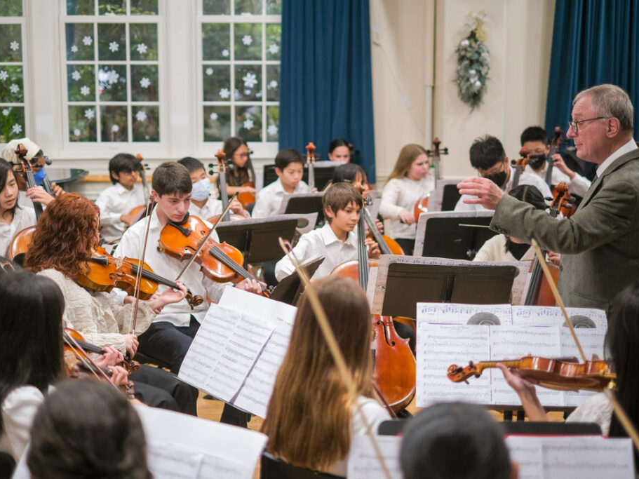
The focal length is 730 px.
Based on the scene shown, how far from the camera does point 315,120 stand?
253 inches

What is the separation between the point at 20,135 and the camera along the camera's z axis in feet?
21.9

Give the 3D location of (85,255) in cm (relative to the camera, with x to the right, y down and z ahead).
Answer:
(-83, 6, 258)

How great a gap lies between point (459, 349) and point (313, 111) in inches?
183

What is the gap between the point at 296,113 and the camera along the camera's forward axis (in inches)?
253

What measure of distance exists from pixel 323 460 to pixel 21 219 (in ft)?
8.12

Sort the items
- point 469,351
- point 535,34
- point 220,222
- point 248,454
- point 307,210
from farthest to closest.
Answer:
point 535,34 → point 307,210 → point 220,222 → point 469,351 → point 248,454

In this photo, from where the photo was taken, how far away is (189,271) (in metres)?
3.17

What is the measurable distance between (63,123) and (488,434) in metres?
6.33

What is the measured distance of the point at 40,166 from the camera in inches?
153

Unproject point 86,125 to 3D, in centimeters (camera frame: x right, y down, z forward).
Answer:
(-215, -106, 672)

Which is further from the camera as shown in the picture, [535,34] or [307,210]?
[535,34]

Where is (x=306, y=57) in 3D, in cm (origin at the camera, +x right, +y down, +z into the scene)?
(-11, -159, 635)

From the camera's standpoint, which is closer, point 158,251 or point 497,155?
point 158,251

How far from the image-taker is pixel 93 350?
7.24ft

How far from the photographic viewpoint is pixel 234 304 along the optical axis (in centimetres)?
218

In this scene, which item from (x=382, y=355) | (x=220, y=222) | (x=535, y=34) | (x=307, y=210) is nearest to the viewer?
(x=382, y=355)

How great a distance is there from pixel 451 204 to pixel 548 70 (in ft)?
8.48

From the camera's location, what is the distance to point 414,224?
4.83 meters

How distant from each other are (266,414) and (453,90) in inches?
188

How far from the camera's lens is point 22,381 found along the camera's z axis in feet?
5.40

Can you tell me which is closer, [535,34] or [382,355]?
[382,355]

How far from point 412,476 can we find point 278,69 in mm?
5998
